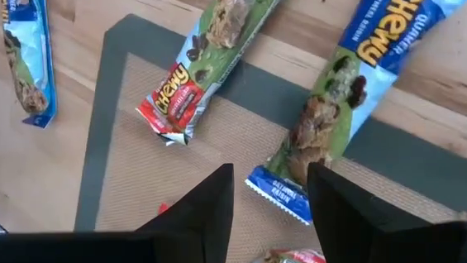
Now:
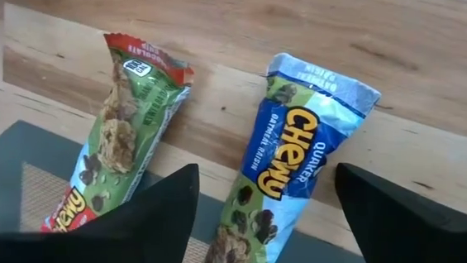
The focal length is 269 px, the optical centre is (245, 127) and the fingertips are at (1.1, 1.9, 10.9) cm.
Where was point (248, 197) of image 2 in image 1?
[344, 66]
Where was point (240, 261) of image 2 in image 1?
[327, 125]
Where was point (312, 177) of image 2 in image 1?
[407, 50]
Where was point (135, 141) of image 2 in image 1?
[245, 18]
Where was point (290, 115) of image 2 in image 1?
out of view
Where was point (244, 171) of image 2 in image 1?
[344, 43]
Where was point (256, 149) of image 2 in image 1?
[359, 22]
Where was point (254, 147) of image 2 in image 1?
[358, 21]
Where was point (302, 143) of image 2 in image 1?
[406, 14]
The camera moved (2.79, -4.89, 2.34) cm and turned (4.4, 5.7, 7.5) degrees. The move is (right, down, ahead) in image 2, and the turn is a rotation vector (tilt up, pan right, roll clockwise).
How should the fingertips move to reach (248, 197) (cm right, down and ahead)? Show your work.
In image 1: (344, 66)
Lens distortion: small
Without the rotation = (344, 66) rotated by (-4.4, -5.7, -7.5) degrees = (306, 79)
Parallax in y = 79 - 197 = -118 px
Pixels from centre = 79 - 127 = -48 px
Depth = (focal length * move down - pixels from centre * move ahead) / parallax = (269 * (-4.89) - (-48) * 2.34) / (-118) = (-1315.41 - (-112.32)) / (-118) = -1203.09 / (-118) = 10.2 cm
Right of the camera = (x - centre x) * depth / focal length = (248 - 245) * 10.2 / 269 = 0.1 cm
Down from the camera = (y - centre y) * depth / focal length = (197 - 127) * 10.2 / 269 = 2.7 cm
Offset = (right, down, depth) - fingertips = (0.1, 2.7, 10.2) - (1.1, 1.9, 10.9) = (-1.0, 0.8, -0.7) cm
Is that point where the fingertips would close? yes
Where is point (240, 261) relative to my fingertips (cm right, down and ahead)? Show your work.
In image 1: (327, 125)
Lens distortion: small
Without the rotation = (327, 125) rotated by (-4.4, -5.7, -7.5) degrees = (299, 137)
Parallax in y = 137 - 261 = -124 px
Pixels from centre = 137 - 127 = 10 px
Depth = (focal length * move down - pixels from centre * move ahead) / parallax = (269 * (-4.89) - 10 * 2.34) / (-124) = (-1315.41 - 23.4) / (-124) = -1338.81 / (-124) = 10.8 cm
Right of the camera = (x - centre x) * depth / focal length = (240 - 245) * 10.8 / 269 = -0.2 cm
Down from the camera = (y - centre y) * depth / focal length = (261 - 127) * 10.8 / 269 = 5.4 cm
Offset = (right, down, depth) - fingertips = (-0.2, 5.4, 10.8) - (1.1, 1.9, 10.9) = (-1.3, 3.5, -0.1) cm
Is that point where the fingertips would close? no
